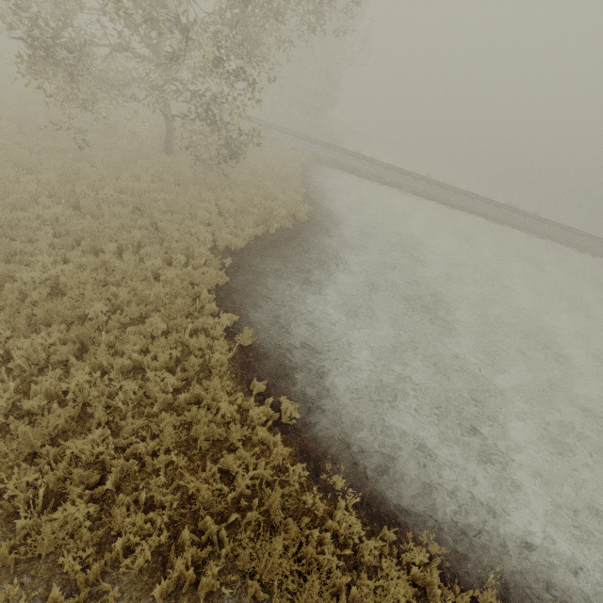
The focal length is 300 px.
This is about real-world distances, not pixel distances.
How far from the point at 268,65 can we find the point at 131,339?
3453 centimetres

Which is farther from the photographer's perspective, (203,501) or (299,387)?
(299,387)

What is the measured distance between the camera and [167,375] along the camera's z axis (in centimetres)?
611

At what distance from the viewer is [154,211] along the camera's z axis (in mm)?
10750

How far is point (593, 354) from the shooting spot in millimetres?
13430

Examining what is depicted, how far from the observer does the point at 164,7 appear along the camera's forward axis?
9.51 metres

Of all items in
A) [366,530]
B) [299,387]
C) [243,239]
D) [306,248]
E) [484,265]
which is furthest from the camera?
[484,265]

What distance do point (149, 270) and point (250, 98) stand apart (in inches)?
281

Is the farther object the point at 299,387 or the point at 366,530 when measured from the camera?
the point at 299,387

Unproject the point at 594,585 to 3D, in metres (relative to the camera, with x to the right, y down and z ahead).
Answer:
(5.59, 5.43, 5.76)

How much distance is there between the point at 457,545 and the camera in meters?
5.53

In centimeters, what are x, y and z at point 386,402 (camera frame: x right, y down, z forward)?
(219, 260, 775)

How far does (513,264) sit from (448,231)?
15.4 feet

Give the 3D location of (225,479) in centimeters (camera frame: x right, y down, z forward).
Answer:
(-131, 308, 522)

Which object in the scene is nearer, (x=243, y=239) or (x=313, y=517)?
(x=313, y=517)

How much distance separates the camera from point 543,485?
287 inches

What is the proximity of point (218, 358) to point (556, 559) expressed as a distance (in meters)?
7.93

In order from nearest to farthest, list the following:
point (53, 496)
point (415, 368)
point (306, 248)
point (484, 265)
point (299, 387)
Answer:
1. point (53, 496)
2. point (299, 387)
3. point (415, 368)
4. point (306, 248)
5. point (484, 265)

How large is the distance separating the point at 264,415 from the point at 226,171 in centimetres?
1422

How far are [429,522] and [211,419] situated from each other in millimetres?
4562
